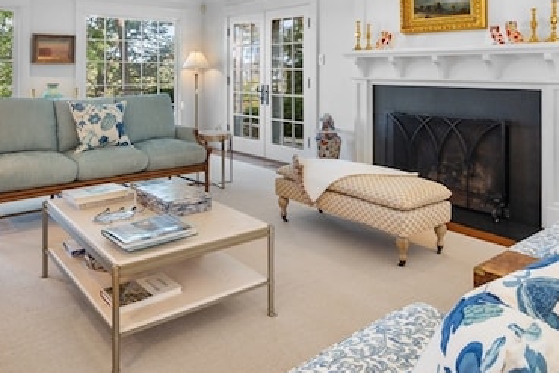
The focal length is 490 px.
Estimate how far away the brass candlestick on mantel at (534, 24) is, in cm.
374.4
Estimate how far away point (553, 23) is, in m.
3.602
